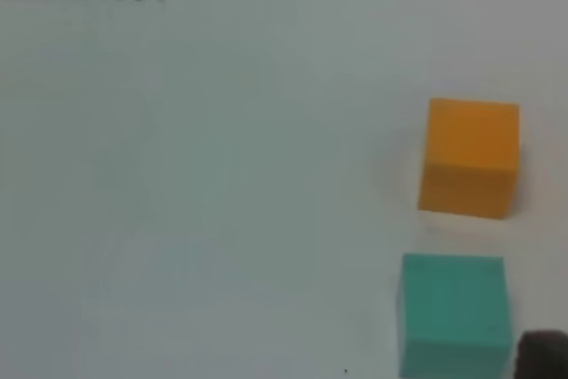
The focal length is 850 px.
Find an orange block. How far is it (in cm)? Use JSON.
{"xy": [473, 156], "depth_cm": 38.9}
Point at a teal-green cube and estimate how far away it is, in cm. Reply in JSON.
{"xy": [457, 338], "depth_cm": 34.0}
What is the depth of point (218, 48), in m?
0.50
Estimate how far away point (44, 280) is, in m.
0.42
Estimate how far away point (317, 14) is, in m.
0.51
